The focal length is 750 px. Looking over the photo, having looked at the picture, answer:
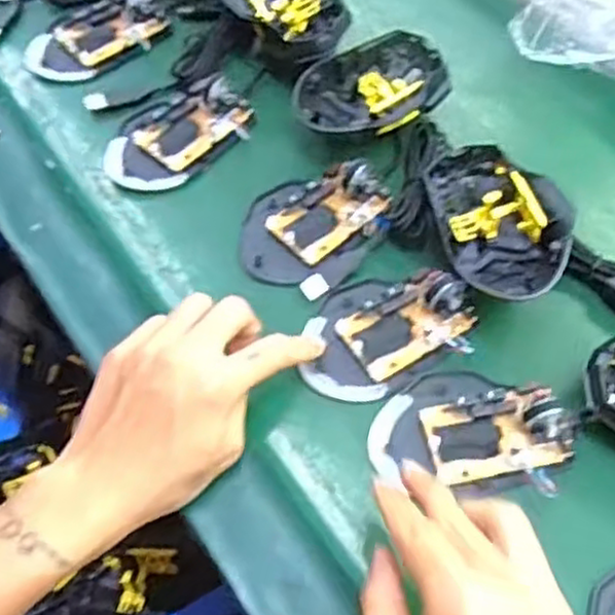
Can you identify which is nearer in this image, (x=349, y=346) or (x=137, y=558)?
(x=349, y=346)

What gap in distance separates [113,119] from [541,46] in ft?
1.065

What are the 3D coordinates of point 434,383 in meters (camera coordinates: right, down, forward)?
(0.074, 0.044, 0.432)

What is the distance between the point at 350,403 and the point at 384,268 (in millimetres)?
99

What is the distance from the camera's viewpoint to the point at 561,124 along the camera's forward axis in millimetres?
563

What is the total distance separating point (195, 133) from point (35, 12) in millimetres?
186

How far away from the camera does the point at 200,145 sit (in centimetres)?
52.2

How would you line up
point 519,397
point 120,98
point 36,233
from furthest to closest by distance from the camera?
point 120,98, point 36,233, point 519,397

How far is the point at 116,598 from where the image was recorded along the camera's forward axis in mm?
598

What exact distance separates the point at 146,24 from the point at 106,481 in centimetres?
36.7

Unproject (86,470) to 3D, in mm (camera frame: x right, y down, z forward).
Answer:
(-109, 81, 375)

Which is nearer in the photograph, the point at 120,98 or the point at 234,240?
the point at 234,240

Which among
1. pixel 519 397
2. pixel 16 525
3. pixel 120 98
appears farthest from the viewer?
pixel 120 98

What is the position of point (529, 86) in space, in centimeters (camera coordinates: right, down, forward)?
(17.2, -17.2, 57.7)

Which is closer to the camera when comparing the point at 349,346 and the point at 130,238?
the point at 349,346

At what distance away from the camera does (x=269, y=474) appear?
403mm

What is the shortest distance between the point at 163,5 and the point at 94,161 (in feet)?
0.493

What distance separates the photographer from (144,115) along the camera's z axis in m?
0.539

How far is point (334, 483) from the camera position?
401 millimetres

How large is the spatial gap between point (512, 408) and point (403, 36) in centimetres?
28.1

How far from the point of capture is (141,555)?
601mm

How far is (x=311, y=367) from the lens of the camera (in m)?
0.439

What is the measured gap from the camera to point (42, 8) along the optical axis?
23.30 inches
